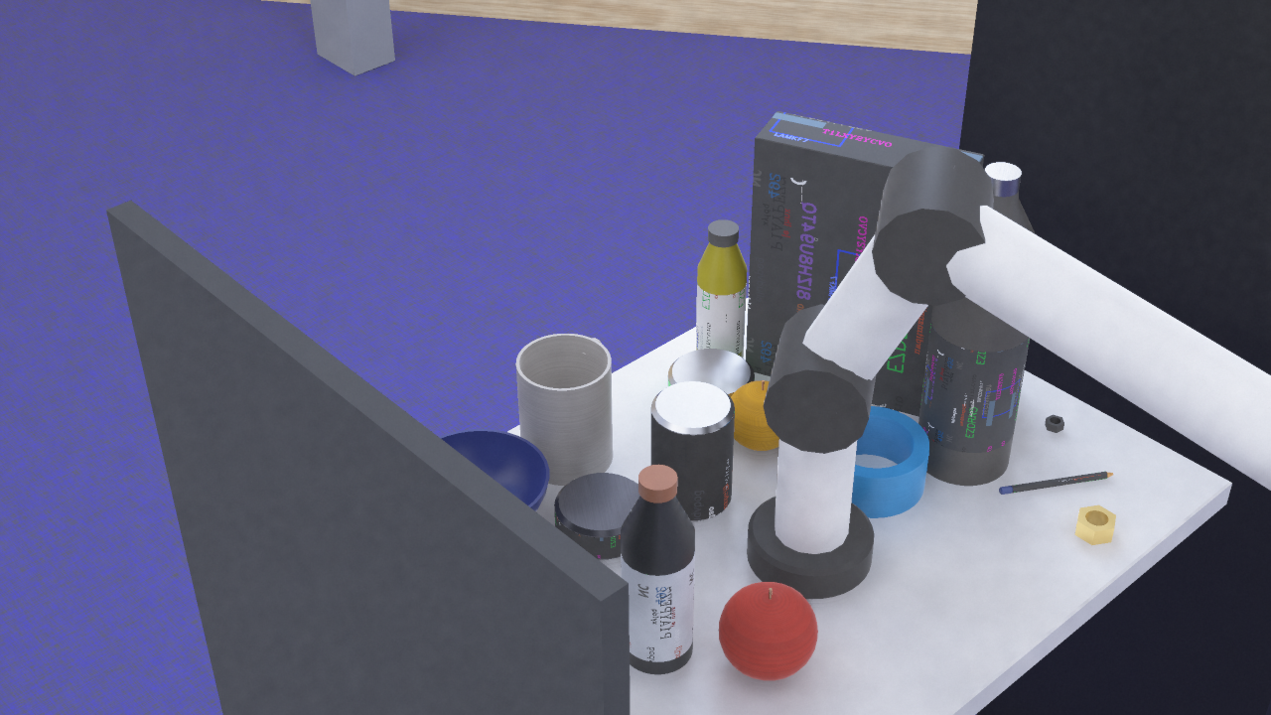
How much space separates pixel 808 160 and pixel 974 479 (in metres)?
0.332

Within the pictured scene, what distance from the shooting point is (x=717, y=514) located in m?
1.502

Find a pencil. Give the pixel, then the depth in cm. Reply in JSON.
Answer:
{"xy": [1055, 483], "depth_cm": 153.3}

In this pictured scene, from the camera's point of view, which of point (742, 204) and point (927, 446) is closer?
point (927, 446)

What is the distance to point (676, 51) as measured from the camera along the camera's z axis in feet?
13.510

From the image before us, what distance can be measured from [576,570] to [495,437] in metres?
0.643

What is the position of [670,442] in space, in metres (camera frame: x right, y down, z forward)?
(0.031, 0.074, 1.449)

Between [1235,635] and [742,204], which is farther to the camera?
[742,204]

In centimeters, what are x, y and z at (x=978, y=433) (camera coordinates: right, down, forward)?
(31.1, 6.9, 150.1)

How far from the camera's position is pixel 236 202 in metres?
3.556

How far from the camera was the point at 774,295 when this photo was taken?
1.614 m

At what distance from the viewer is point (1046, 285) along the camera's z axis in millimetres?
1161

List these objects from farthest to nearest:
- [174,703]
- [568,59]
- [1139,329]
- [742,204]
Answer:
[568,59] → [742,204] → [174,703] → [1139,329]

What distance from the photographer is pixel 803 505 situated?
1.387m

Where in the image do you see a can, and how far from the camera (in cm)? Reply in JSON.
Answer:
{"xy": [695, 445], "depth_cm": 144.3}

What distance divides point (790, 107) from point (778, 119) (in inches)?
93.28

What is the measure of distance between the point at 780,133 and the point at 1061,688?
1.063 metres

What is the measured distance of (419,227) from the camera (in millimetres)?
3469

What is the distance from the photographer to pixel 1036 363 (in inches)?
79.68
